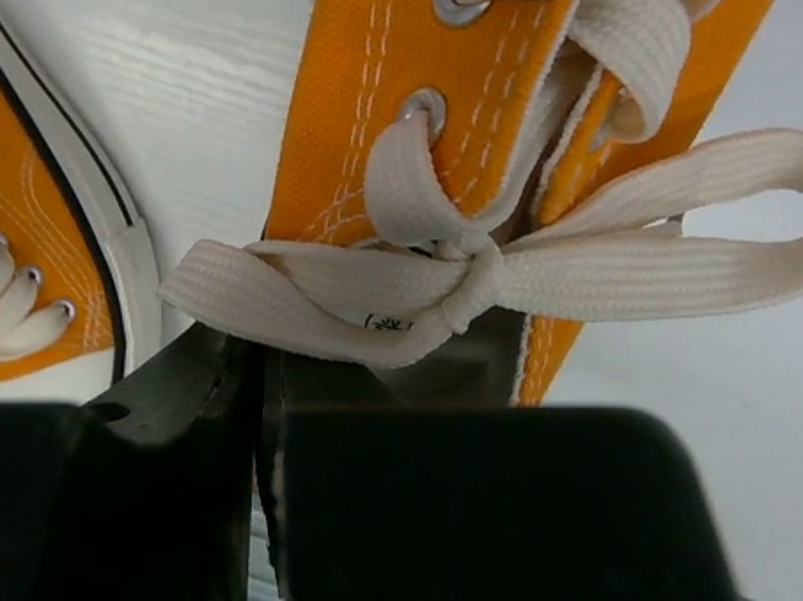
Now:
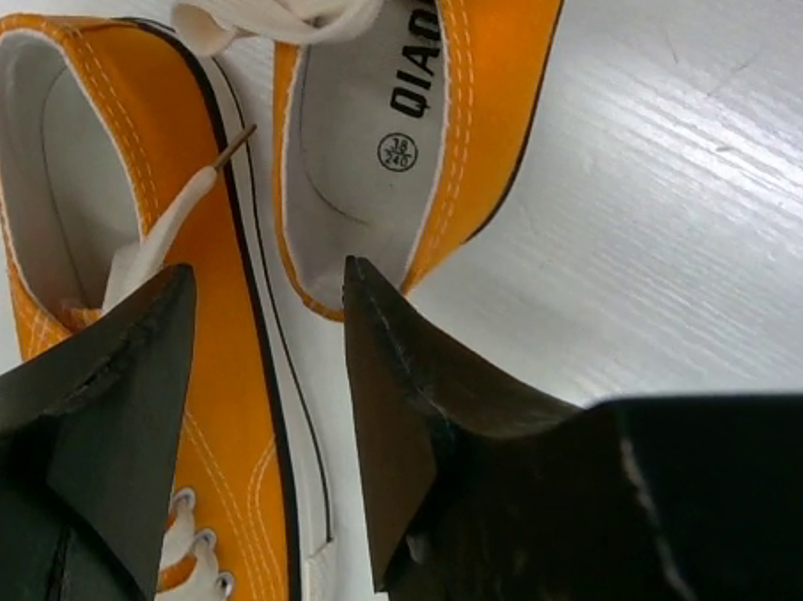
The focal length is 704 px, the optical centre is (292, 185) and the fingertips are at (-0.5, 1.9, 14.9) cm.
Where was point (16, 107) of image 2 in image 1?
out of view
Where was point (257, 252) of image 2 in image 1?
out of view
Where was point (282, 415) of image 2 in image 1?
[29, 116]
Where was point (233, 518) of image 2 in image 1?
[17, 219]
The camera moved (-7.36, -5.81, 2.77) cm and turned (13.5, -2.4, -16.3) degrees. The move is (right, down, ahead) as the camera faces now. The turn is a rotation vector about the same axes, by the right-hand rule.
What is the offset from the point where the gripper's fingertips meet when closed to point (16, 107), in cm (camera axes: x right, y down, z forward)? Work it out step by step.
In image 1: out of view, so can't triangulate
Depth by eye ≈ 19.3 cm
Right of the camera = (x - centre x) · depth / focal length = (16 - 292) · 19.3 / 704 = -7.6 cm
Down from the camera = (y - centre y) · depth / focal length = (107 - 185) · 19.3 / 704 = -2.1 cm
Offset = (right, down, depth) - fingertips = (-7.6, -2.1, 19.3) - (-0.5, 1.9, 14.9) = (-7.1, -4.0, 4.4) cm
Would closing now pinch that exact spot? no
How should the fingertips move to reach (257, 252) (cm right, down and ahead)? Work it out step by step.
In image 1: out of view, so can't triangulate
Depth by eye ≈ 22.5 cm
Right of the camera = (x - centre x) · depth / focal length = (257 - 292) · 22.5 / 704 = -1.1 cm
Down from the camera = (y - centre y) · depth / focal length = (252 - 185) · 22.5 / 704 = 2.1 cm
Offset = (right, down, depth) - fingertips = (-1.1, 2.1, 22.5) - (-0.5, 1.9, 14.9) = (-0.6, 0.2, 7.6) cm
Would closing now pinch that exact spot? no
